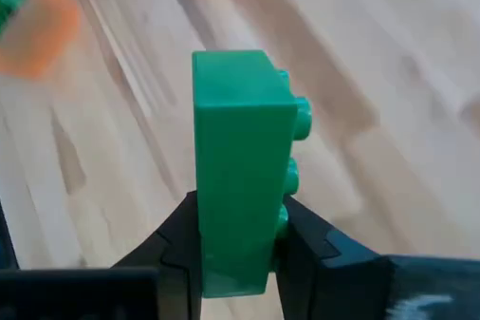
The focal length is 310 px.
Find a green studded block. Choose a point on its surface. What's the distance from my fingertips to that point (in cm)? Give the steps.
Where the fingertips would meet: pixel (233, 203), depth ~ 10.9 cm
Green studded block: pixel (241, 151), depth ~ 6.6 cm
Ahead = object depth - fingertip depth = 6.6 - 10.9 = -4.3 cm
Right of the fingertips ~ -0.3 cm
Down from the fingertips ~ -1.8 cm
Distance = sqrt(ahead**2 + right**2 + down**2) = sqrt((-4.3)**2 + (-0.3)**2 + (-1.8)**2) = 4.7 cm
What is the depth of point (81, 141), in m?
0.344
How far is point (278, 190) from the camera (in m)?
0.072
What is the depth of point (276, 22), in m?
0.277
